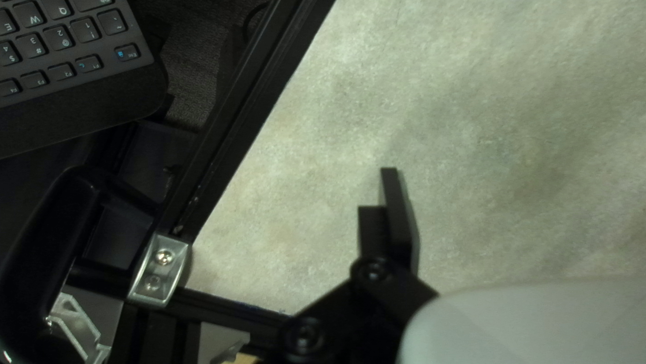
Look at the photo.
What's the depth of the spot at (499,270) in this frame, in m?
about 0.296 meters
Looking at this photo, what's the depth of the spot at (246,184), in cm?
about 23.0 centimeters
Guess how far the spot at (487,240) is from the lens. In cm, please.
about 27.9 centimeters
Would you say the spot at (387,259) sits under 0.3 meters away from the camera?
yes
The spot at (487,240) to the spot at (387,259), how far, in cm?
about 19.0 centimeters
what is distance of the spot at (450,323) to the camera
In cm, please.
about 7.5 centimeters
